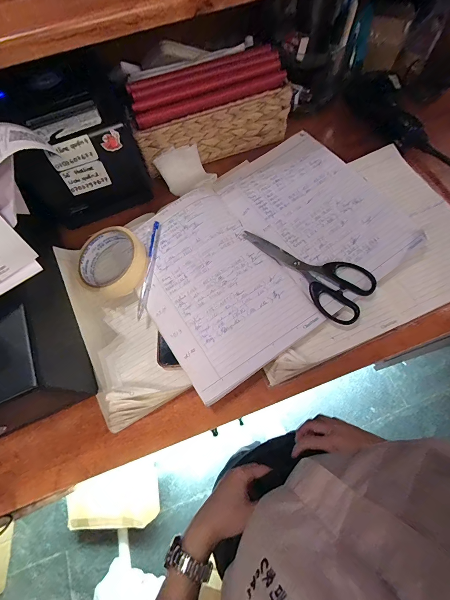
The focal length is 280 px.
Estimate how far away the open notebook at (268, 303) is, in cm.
36.4
